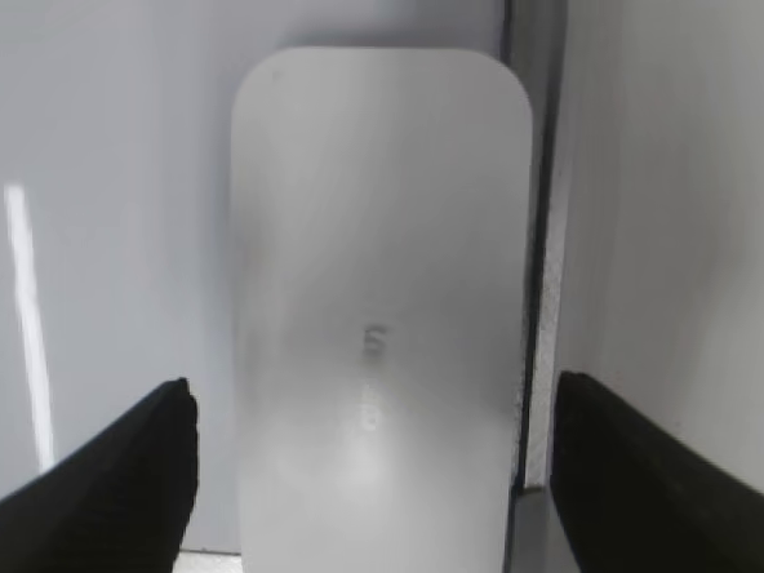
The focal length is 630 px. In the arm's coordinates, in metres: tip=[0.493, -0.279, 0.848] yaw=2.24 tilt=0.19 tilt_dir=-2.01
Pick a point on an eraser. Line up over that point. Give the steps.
Eraser: at (378, 324)
Where the gripper would land: (378, 374)
Offset right in the image ≈ 0.000 m
Offset up in the image ≈ 0.011 m
Image right, in the arm's axes = (cos(yaw), sin(yaw)) = (cos(2.24), sin(2.24)) = (-0.620, 0.784)
Image up, in the arm's axes = (-sin(yaw), cos(yaw)) = (-0.784, -0.620)
Move = offset right * image right + offset up * image up = 0.000 * (-0.620, 0.784) + 0.011 * (-0.784, -0.620) = (-0.009, -0.007) m
Goal = tip + move = (0.493, -0.279) + (-0.009, -0.007) = (0.484, -0.286) m
Distance to move = sqrt((-0.009)^2 + (-0.007)^2) = 0.011 m
Lined up to begin with (within 0.02 m)? 0.011 < 0.02, so yes
